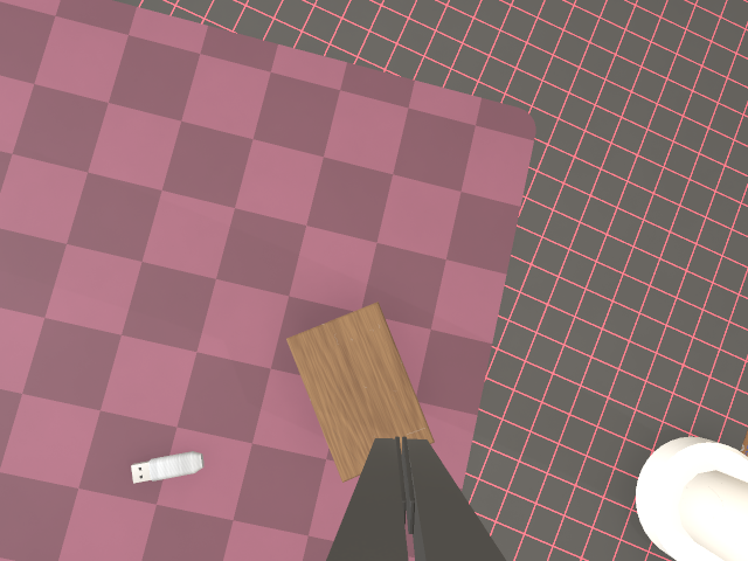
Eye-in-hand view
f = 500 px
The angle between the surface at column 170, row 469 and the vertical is 88°.
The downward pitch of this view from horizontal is 84°.
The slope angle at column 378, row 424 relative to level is 0°.
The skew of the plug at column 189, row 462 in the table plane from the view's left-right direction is 9°.
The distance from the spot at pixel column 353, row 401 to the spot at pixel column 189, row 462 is 14 centimetres.
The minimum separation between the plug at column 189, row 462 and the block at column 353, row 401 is 9 centimetres.
